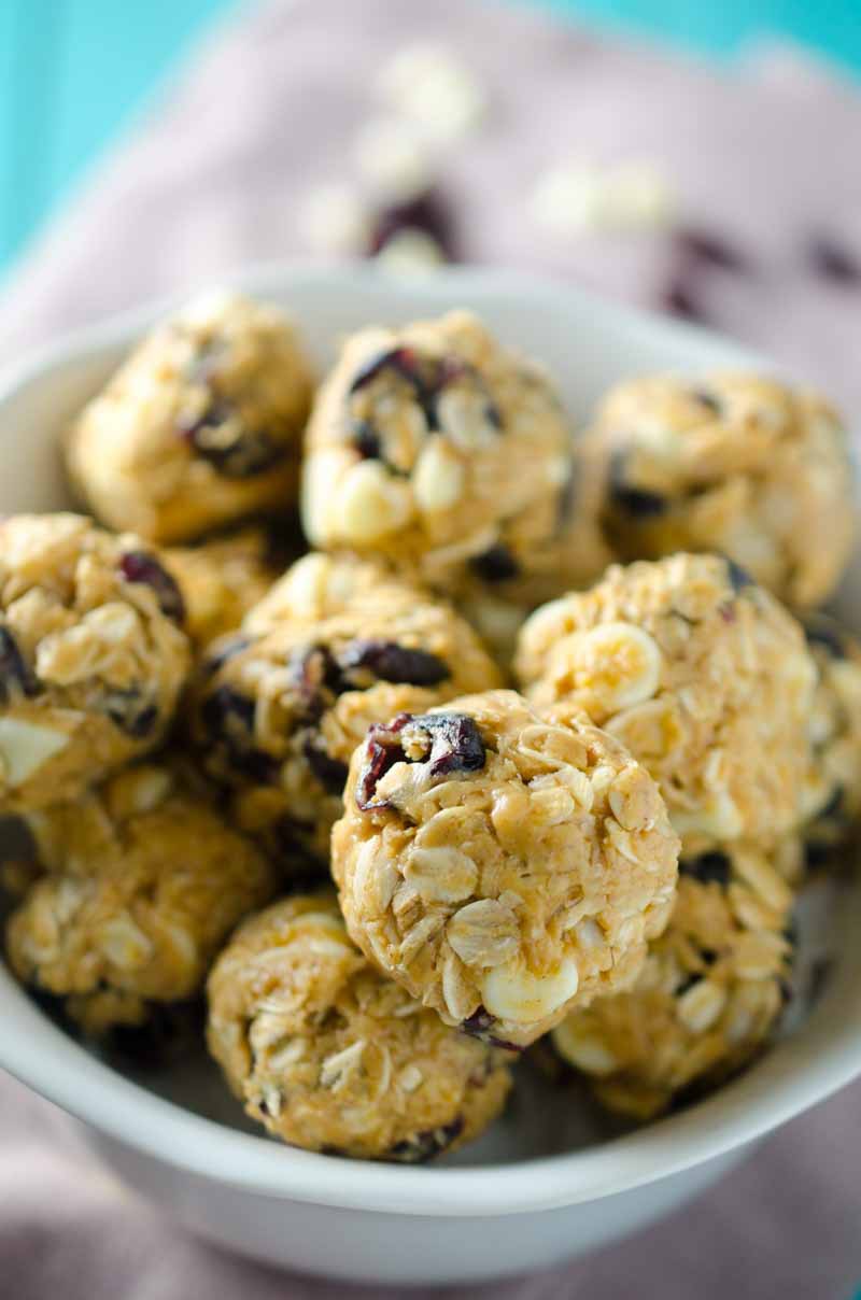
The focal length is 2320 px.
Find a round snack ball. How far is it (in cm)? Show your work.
Location: (500, 862)
Endpoints: (357, 750), (638, 966)
Size in pixels = √((638 − 357)² + (966 − 750)²) = 354 px
True size ≈ 3.6 cm
Depth = focal length × true size / size in pixels = 2320 × 3.6 / 354 = 23.6 cm
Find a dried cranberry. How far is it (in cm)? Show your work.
Location: (395, 663)
Endpoints: (341, 653), (450, 674)
Size in pixels = √((450 − 341)² + (674 − 653)²) = 111 px
True size ≈ 1.3 cm
Depth = focal length × true size / size in pixels = 2320 × 1.3 / 111 = 27.2 cm
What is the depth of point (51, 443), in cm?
31.9
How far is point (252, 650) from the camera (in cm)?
27.5
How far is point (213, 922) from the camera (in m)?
0.275
